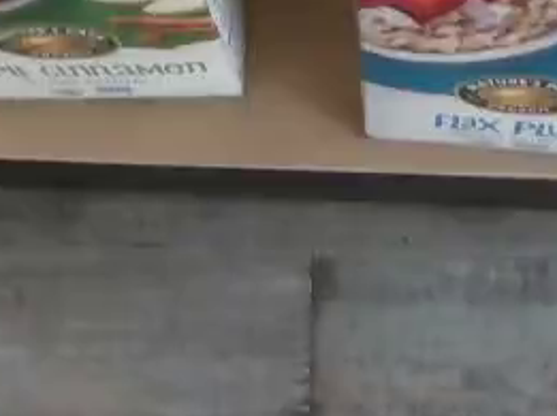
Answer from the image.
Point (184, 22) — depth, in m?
roughly 0.484 metres
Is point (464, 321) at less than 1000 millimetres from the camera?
yes
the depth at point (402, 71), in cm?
roughly 47.7 centimetres
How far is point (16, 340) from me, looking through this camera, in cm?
roughly 65.2 centimetres
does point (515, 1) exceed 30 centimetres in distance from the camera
yes
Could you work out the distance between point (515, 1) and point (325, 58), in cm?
roughly 17.6 centimetres
